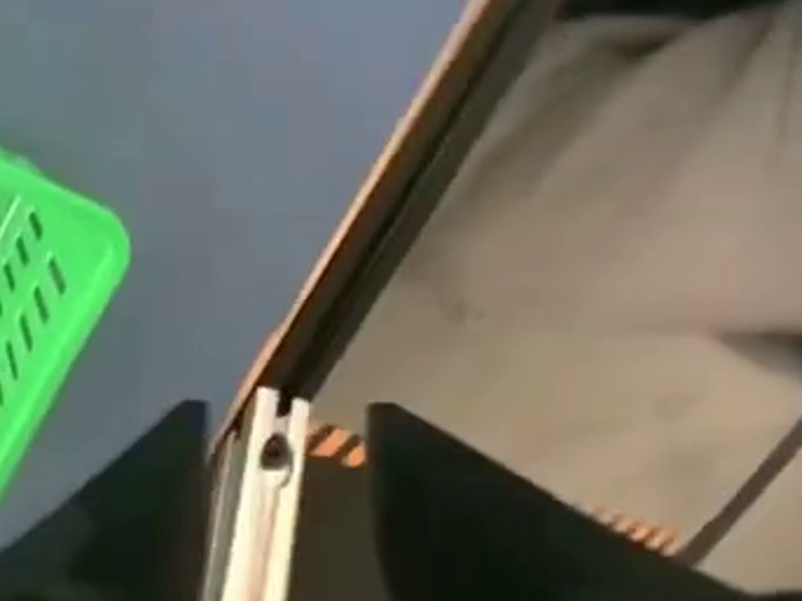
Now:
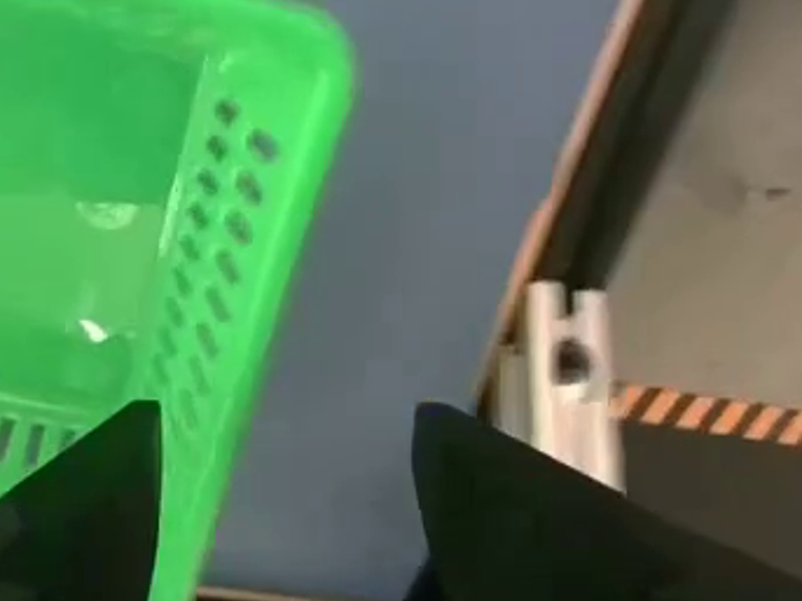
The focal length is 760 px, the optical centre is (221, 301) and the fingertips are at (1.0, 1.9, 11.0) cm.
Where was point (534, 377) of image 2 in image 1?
[247, 461]
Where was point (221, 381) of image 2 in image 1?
out of view
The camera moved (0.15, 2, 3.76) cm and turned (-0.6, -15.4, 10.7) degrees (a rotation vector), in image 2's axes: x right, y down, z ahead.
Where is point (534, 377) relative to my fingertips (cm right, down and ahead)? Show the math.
In image 1: (247, 461)
Lens distortion: small
Without the rotation = (247, 461) rotated by (0.6, 15.4, -10.7) degrees = (488, 433)
Parallax in y = 433 - 377 = 56 px
Pixels from centre = 433 - 301 = 132 px
Depth = (focal length · move down - pixels from centre · move ahead) / parallax = (760 · 2 - 132 · 3.76) / 56 = (1520 - 496.32) / 56 = 1023.68 / 56 = 18.3 cm
Right of the camera = (x - centre x) · depth / focal length = (534 - 221) · 18.3 / 760 = 7.5 cm
Down from the camera = (y - centre y) · depth / focal length = (377 - 301) · 18.3 / 760 = 1.8 cm
From the fingertips = (right, down, depth) - fingertips = (7.5, 1.8, 18.3) - (1.0, 1.9, 11.0) = (6.5, -0.1, 7.3) cm
Would closing now pinch that exact spot? no
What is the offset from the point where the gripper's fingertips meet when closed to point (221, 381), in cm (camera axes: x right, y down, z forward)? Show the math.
In image 1: out of view, so can't triangulate
Depth ≈ 13.6 cm
Right of the camera = (x - centre x) · depth / focal length = (221 - 221) · 13.6 / 760 = 0.0 cm
Down from the camera = (y - centre y) · depth / focal length = (381 - 301) · 13.6 / 760 = 1.4 cm
From the fingertips = (right, down, depth) - fingertips = (0.0, 1.4, 13.6) - (1.0, 1.9, 11.0) = (-1.0, -0.5, 2.6) cm
Would closing now pinch that exact spot? no
